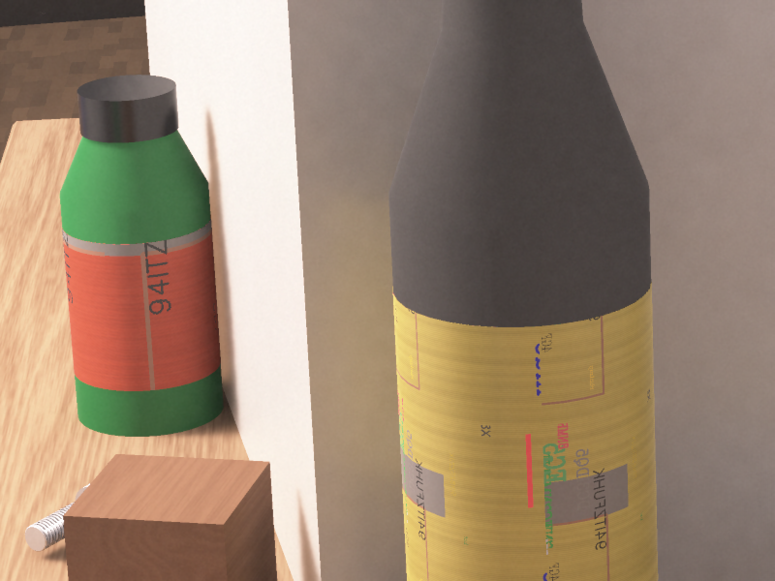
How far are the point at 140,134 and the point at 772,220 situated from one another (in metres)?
0.233

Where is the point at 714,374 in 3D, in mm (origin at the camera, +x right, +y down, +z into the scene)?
(83, 21, 818)

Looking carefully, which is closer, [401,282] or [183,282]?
[401,282]

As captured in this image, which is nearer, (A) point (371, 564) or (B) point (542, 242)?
(B) point (542, 242)

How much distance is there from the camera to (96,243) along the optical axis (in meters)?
0.969

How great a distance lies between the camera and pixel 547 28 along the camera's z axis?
2.346 feet

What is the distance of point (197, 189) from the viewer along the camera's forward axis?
0.975 meters

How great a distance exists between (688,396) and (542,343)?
0.106 metres

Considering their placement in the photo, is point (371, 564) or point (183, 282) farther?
point (183, 282)

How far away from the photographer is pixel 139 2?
4408mm

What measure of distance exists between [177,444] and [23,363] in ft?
0.317

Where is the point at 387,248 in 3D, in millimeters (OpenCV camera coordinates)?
(0, -10, 792)

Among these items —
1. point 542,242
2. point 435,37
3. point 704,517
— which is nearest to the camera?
point 542,242

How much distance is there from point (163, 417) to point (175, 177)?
0.075 metres

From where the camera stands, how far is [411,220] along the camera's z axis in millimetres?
727

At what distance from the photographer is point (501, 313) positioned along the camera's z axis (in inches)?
28.36

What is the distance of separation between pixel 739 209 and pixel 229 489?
0.149 metres

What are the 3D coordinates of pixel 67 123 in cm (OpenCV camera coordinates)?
(-13.2, -6.9, 133.1)

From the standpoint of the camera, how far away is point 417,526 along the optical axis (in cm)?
75.4

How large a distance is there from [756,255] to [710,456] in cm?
5.4

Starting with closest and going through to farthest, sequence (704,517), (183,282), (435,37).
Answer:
(435,37), (704,517), (183,282)

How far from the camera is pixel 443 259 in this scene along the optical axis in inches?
28.43

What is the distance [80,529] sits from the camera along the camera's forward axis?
0.818 m
